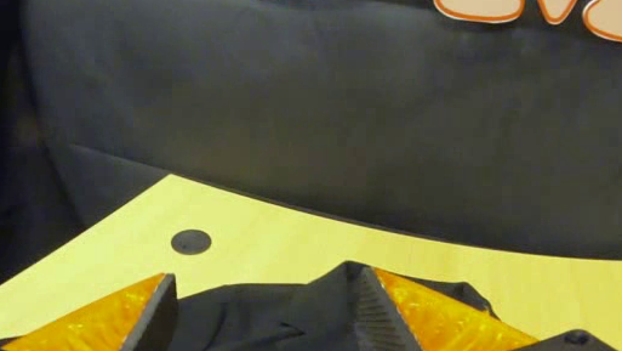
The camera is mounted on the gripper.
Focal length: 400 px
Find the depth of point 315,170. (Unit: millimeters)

It's 633mm away.

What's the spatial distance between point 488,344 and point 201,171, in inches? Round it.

My estimate is 26in.

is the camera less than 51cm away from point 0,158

nope

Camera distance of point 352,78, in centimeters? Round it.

It's about 54cm away.

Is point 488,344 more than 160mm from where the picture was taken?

nope

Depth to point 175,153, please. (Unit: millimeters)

Depth: 700mm.

